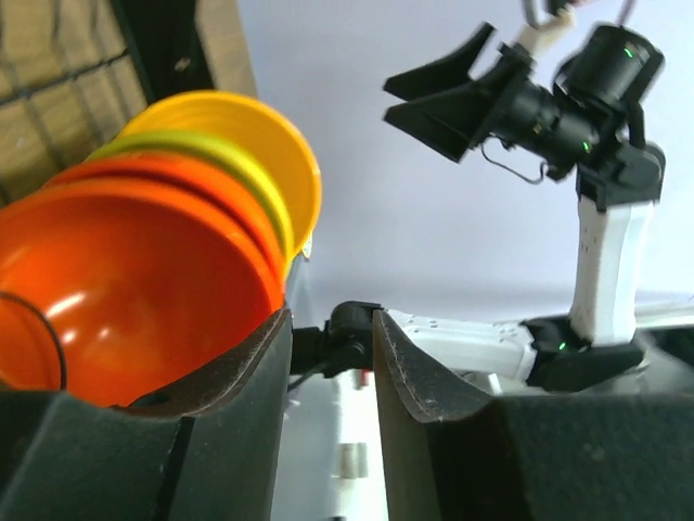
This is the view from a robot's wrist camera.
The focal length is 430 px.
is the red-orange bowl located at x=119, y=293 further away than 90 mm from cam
yes
